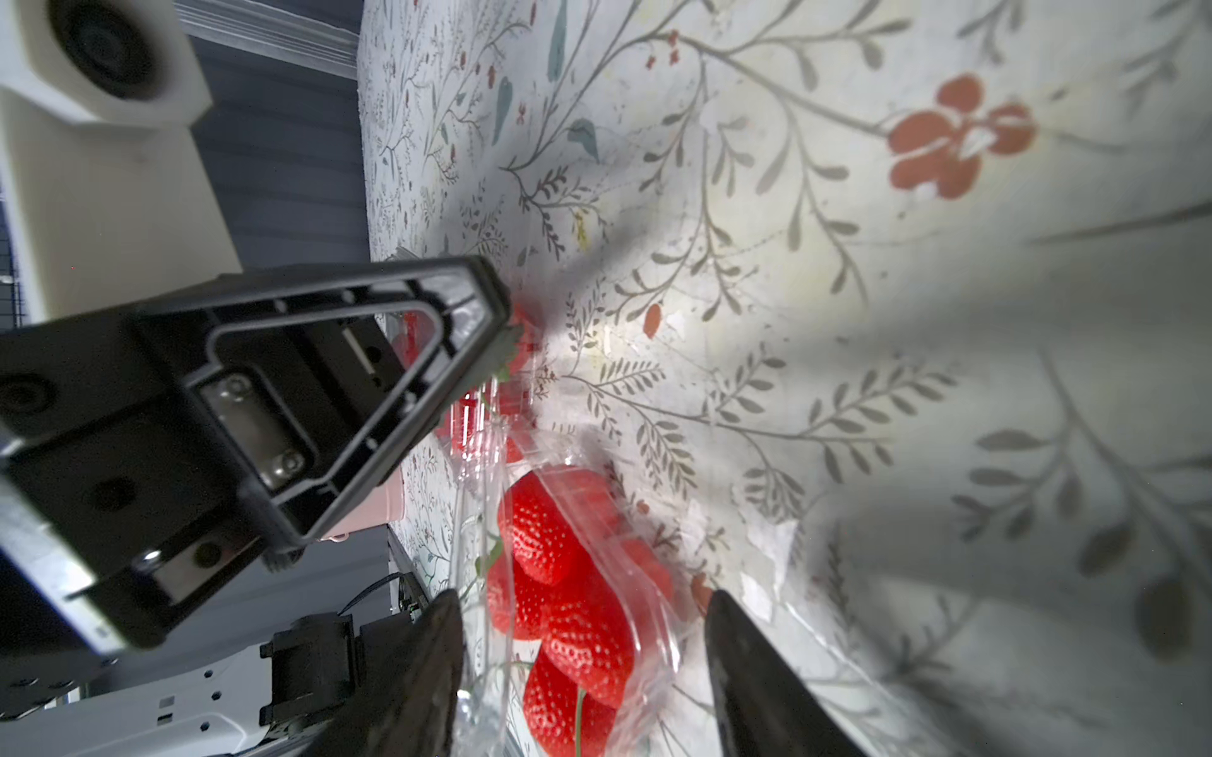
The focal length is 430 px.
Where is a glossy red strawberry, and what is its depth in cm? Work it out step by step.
Pixel: (591, 639)
Edges: (555, 666), (628, 620)
Span in the image = sqrt((628 - 555)**2 + (666 - 620)**2) = 86 px
Physical span ~ 2.6 cm
Distance = focal length * physical span / span in the image = 430 * 2.6 / 86 = 13.0 cm
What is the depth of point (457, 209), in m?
0.300
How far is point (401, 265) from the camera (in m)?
0.089
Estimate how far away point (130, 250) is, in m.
0.106
